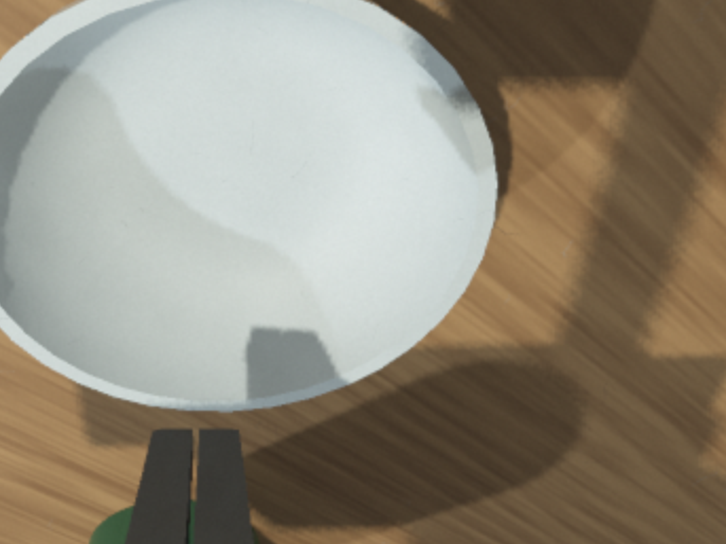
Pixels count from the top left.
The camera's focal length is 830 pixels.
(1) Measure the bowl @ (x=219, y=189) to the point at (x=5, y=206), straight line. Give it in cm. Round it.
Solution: 4 centimeters.
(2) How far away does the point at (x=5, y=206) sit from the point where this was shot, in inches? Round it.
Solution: 5 inches.
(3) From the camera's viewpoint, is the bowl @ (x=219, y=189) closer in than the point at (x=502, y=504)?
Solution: Yes.
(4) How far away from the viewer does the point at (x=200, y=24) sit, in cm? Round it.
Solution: 13 centimeters.
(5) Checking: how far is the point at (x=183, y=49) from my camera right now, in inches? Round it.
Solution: 5 inches.
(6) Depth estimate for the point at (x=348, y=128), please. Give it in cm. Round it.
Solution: 15 centimeters.
